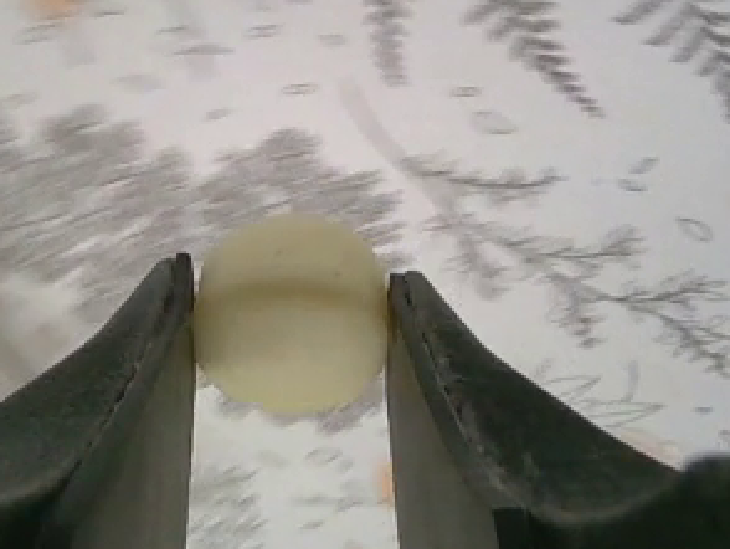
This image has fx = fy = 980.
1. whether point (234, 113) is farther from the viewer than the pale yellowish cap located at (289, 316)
Yes
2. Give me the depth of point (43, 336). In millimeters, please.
272
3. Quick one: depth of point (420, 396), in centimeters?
9.9
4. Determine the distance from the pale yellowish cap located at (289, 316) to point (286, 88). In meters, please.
0.096
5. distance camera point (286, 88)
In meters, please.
0.219
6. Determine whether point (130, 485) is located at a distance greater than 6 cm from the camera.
Yes
